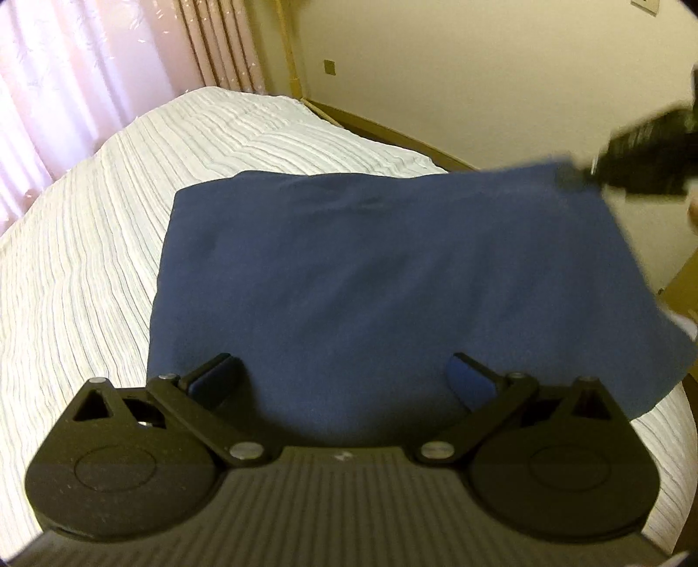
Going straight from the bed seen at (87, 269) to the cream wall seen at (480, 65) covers 122 centimeters.
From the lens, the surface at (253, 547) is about 4 centimeters away.
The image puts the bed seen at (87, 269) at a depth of 39 centimeters.
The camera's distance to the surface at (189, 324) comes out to 13 centimeters.
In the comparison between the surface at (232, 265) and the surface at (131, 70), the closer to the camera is the surface at (232, 265).
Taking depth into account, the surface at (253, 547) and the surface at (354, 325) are 10 centimeters apart.
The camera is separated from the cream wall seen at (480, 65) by 86 centimeters.
